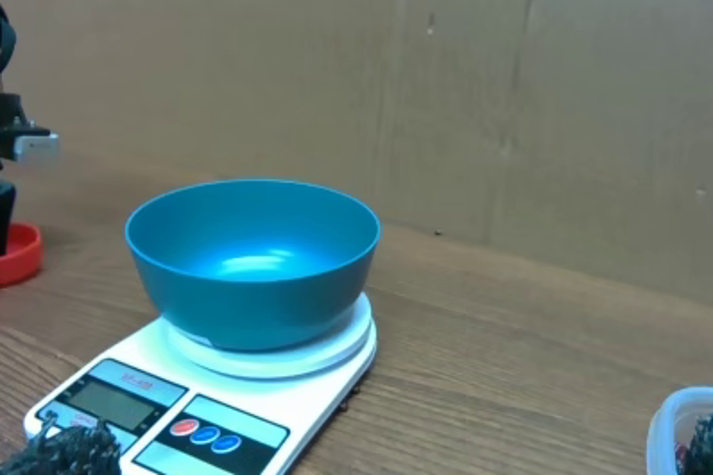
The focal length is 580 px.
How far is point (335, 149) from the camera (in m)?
0.70
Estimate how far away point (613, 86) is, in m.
0.55
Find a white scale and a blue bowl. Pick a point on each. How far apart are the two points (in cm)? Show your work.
White scale: pixel (215, 414), depth ≈ 34.0 cm
Blue bowl: pixel (251, 248), depth ≈ 46.0 cm
Difference in the image plane ≈ 9.7 cm
Depth difference = 46.0 - 34.0 = 12.0 cm
Total distance = sqrt(difference in the image plane^2 + depth difference^2) = sqrt(9.7^2 + 12.0^2) = 15.4 cm
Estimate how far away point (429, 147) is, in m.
0.65
